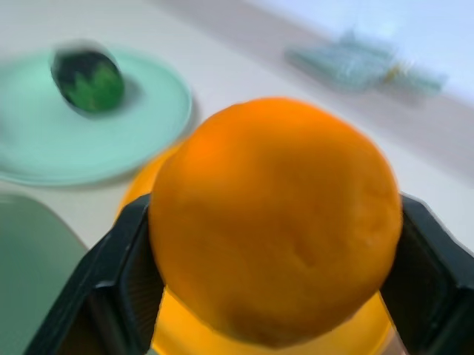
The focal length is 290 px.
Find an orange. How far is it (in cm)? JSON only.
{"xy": [273, 217], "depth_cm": 6.0}
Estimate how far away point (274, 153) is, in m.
0.064
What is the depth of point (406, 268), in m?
0.067
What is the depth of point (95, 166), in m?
0.235
